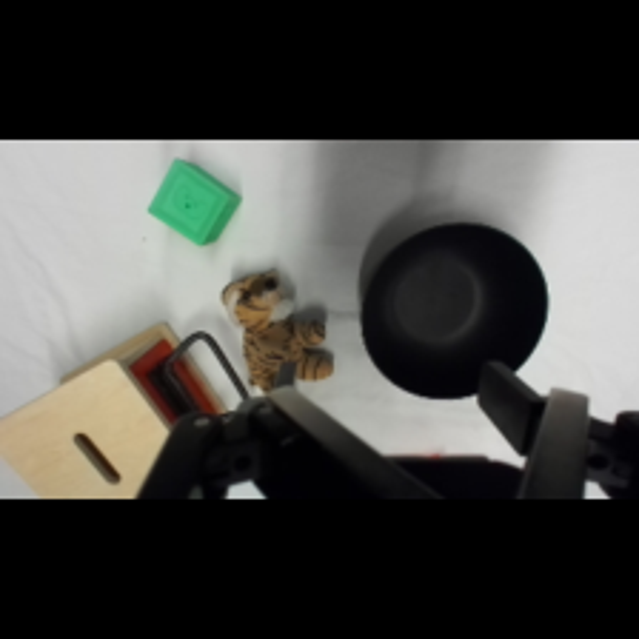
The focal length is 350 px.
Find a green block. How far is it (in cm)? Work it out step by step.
Position in the image: (189, 201)
Edge pixels: (178, 228), (210, 178)
Size in the image = sqrt((210 - 178)**2 + (228 - 178)**2) = 59 px
True size ~ 5.6 cm
Depth = focal length * true size / size in the image = 350 * 5.6 / 59 = 33.2 cm
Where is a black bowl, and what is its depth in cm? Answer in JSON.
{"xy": [455, 300], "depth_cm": 39.0}
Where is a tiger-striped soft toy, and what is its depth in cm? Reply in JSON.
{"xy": [255, 303], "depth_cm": 34.8}
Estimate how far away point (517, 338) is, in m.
0.36
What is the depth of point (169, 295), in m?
0.40
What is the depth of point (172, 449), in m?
0.09
